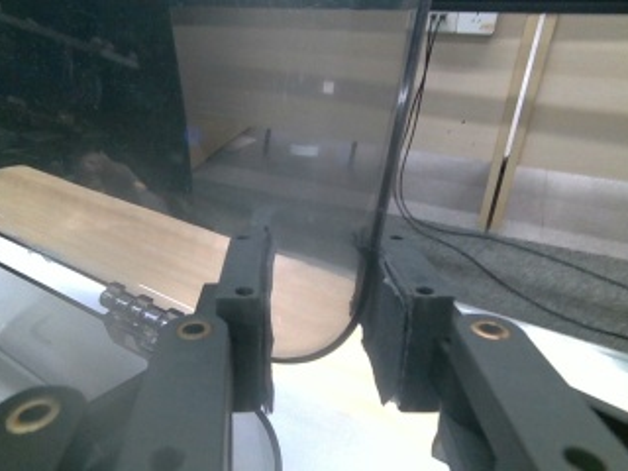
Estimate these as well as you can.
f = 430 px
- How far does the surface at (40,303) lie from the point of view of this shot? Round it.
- 14 centimeters
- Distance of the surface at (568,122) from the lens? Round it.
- 112 centimeters
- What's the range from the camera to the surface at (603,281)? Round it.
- 122 centimeters
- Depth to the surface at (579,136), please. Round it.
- 112 centimeters
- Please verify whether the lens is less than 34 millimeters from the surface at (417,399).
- Nope
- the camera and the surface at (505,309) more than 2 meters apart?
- Nope
